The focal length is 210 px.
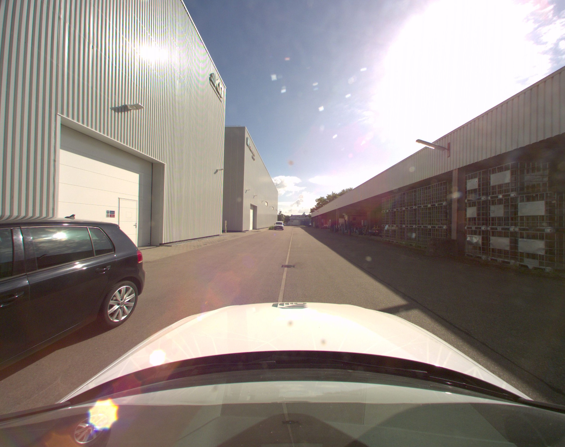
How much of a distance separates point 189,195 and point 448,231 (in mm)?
15610

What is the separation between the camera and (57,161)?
6228mm

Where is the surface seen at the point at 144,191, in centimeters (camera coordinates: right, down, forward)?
(-727, -155, 1085)

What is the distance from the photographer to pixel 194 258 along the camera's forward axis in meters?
8.01

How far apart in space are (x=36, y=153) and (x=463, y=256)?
587 inches

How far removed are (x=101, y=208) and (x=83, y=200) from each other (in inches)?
28.0

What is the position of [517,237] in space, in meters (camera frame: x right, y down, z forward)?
(7.49, 0.49, 6.86)

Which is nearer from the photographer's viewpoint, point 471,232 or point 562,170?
point 471,232

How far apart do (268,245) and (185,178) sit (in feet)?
22.4

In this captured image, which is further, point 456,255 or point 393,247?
point 393,247

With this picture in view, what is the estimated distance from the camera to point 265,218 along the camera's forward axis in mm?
52308

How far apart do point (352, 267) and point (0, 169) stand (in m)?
9.62

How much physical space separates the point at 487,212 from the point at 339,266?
6342 millimetres

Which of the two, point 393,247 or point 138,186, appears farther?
point 393,247

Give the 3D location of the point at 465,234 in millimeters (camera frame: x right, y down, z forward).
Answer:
(7851, 511, 9262)

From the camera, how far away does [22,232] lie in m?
1.95

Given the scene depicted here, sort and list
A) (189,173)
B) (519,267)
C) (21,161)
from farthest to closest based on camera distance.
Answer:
(189,173) > (519,267) > (21,161)

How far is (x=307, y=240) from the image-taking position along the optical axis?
18.6 m

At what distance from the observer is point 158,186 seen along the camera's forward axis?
11330 millimetres

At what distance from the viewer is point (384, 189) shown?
17.1m

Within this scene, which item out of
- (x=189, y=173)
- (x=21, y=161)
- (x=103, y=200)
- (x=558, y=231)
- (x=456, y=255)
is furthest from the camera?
(x=189, y=173)

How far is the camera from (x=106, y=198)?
28.3 ft

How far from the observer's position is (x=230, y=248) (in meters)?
11.2
